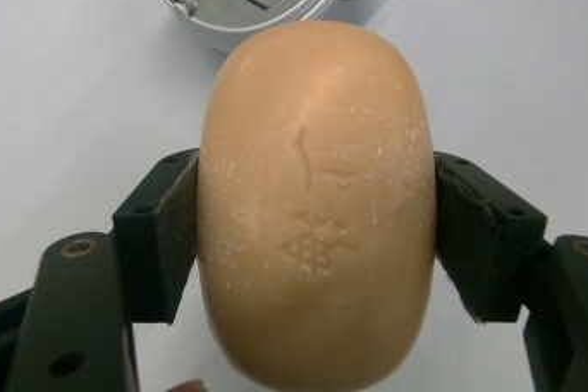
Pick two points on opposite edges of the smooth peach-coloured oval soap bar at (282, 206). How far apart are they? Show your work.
Physical span ≈ 5.6 cm
Opposite edges: (198, 206), (434, 206)
Apparent span = 434 - 198 = 236 px
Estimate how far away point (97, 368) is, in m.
0.05
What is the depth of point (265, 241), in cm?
7.8
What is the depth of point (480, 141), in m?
0.21
